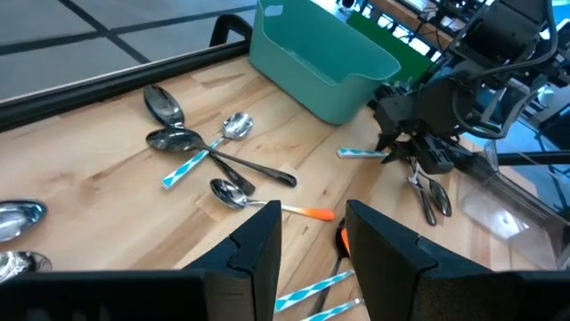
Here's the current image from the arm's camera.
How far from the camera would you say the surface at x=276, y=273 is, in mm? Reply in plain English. The surface at x=276, y=273 lies at roughly 92 mm from the camera.
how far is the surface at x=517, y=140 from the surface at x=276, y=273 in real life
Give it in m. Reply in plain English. Between the surface at x=276, y=273 and the surface at x=517, y=140, the distance is 4.109 m.
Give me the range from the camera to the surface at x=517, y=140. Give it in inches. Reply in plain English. The estimated depth of the surface at x=517, y=140 from the camera is 127.9 in.
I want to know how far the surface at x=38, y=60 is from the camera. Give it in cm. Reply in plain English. The range from the camera to the surface at x=38, y=60 is 145.6 cm.
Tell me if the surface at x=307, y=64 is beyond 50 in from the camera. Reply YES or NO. NO
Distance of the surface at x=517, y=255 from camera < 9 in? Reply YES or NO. NO
